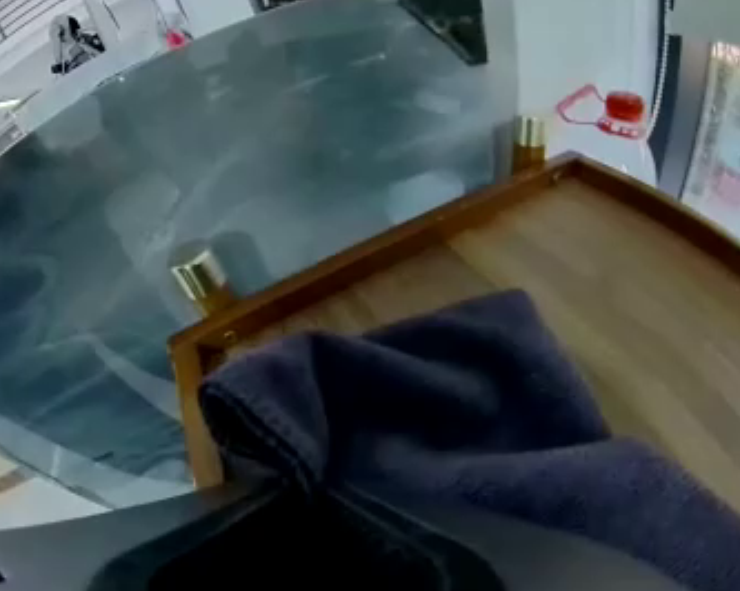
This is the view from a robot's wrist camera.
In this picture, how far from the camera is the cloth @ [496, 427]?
0.125 metres
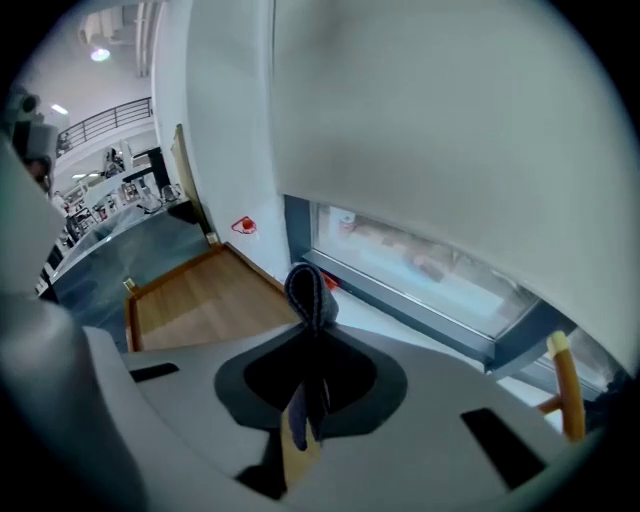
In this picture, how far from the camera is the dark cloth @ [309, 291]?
0.109 metres
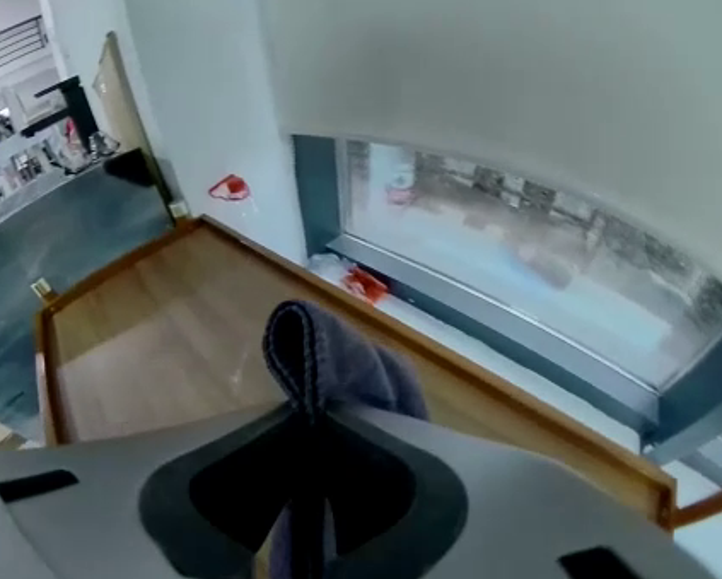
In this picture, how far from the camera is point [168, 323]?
0.216 metres
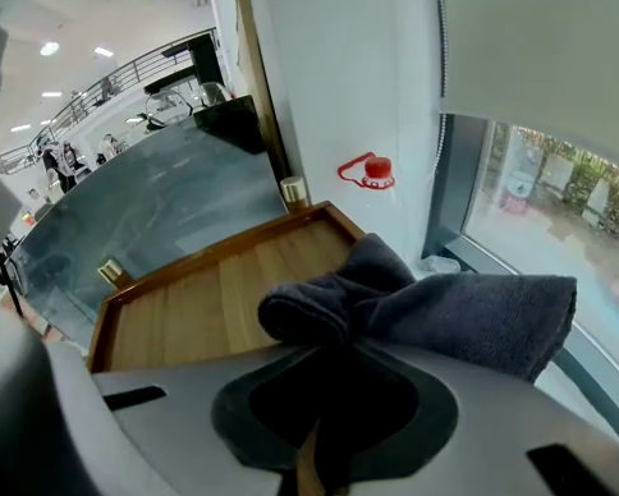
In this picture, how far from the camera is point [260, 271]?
0.175 metres
